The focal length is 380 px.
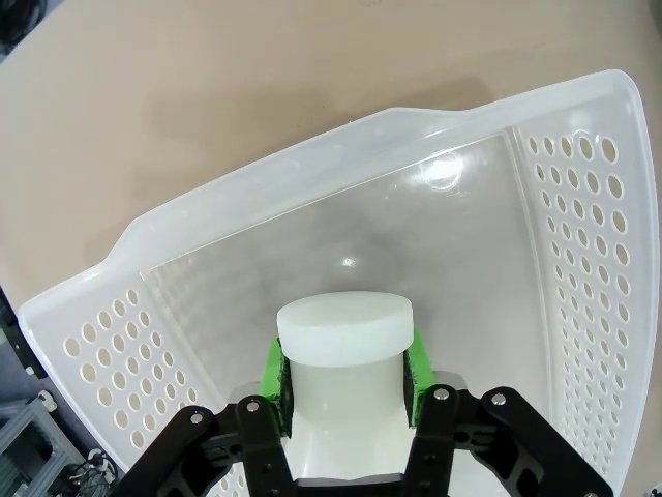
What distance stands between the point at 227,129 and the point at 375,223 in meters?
0.075

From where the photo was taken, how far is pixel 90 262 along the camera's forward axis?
0.557ft

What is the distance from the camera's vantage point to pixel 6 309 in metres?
1.103

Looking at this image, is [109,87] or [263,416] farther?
[109,87]

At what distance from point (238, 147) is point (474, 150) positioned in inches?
3.92

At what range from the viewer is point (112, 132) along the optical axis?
150 mm

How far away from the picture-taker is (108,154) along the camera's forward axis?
0.153 metres

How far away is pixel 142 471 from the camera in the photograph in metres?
0.078

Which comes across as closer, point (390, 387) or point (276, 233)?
point (390, 387)

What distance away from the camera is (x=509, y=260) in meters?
0.161

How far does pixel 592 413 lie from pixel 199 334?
0.697 ft

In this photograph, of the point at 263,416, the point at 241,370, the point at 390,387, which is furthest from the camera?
the point at 241,370

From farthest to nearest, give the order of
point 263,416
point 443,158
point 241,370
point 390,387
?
1. point 241,370
2. point 443,158
3. point 390,387
4. point 263,416

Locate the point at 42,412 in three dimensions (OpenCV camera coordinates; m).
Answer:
(-1.280, 0.706, 1.213)

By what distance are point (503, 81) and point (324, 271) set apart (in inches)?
4.59

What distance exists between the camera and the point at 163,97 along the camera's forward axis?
5.72 inches

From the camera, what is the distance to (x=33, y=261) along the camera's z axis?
170 mm

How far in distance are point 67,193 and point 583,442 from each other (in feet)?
1.067

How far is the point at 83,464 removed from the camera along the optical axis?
1.295 metres

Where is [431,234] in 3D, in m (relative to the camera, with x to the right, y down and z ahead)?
(0.044, -0.009, 0.159)

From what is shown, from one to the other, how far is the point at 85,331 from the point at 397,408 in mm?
121

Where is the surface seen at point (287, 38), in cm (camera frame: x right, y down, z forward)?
(-1.8, -8.9, 13.7)

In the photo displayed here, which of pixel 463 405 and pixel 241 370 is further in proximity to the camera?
pixel 241 370
